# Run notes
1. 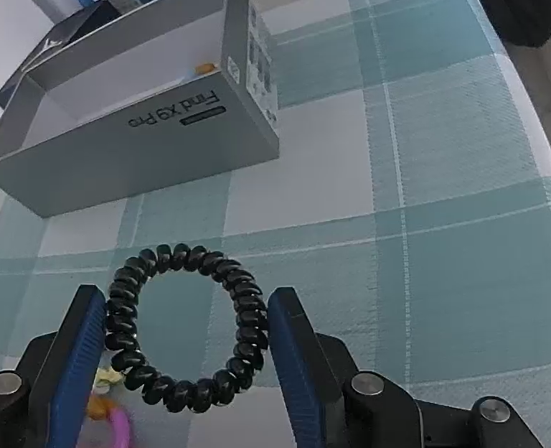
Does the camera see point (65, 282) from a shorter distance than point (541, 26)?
Yes.
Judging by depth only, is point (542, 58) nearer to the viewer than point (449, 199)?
No.
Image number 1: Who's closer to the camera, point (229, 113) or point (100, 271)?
Point (229, 113).
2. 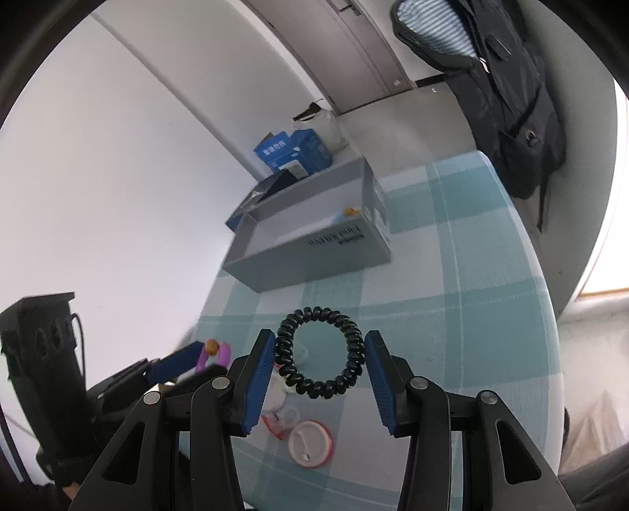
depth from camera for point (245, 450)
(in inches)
Approx. 7.2 inches.
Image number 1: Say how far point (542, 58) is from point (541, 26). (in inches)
Approx. 13.1 inches.
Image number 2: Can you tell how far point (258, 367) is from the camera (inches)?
Approx. 3.4 inches.
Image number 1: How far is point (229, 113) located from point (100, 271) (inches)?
Approx. 4.6 inches.
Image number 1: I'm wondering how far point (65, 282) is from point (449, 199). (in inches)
Approx. 8.3 inches.
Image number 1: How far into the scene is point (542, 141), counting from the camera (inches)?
Approx. 6.4 inches.
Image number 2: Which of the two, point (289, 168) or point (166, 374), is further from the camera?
Point (289, 168).
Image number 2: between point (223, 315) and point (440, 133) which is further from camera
Point (440, 133).
